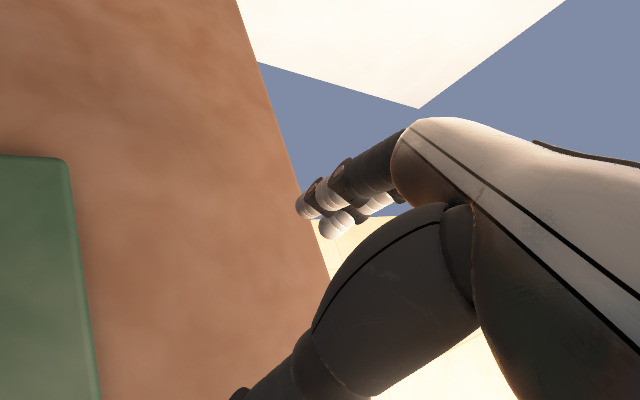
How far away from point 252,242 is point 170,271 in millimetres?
62

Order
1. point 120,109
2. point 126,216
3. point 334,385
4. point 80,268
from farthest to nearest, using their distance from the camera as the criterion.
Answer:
1. point 120,109
2. point 126,216
3. point 80,268
4. point 334,385

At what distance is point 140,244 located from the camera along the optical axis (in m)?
0.233

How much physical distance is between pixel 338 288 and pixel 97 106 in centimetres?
22.5

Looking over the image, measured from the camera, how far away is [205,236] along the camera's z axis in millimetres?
262

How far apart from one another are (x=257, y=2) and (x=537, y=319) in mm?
1649

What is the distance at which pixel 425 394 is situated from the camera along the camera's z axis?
5.062 ft

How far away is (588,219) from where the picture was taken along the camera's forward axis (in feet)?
0.203

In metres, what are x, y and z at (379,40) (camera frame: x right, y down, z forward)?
(0.276, -0.741, 1.945)

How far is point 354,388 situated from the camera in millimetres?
94

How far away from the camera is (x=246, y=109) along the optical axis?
1.125 feet

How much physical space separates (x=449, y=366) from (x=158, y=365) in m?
1.727

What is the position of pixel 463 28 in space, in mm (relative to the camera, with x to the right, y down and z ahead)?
(710, -848, 2073)

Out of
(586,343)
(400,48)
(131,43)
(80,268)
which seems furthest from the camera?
(400,48)

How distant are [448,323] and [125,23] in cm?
31.1

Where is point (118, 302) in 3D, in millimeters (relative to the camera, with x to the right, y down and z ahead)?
(-102, 52, 211)

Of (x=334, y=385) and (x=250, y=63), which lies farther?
(x=250, y=63)

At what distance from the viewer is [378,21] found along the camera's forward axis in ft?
5.978

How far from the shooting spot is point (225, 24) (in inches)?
14.84

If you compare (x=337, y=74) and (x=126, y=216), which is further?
(x=337, y=74)

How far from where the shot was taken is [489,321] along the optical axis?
0.072m

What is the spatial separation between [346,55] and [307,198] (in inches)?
74.96

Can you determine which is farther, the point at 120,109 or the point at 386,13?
the point at 386,13
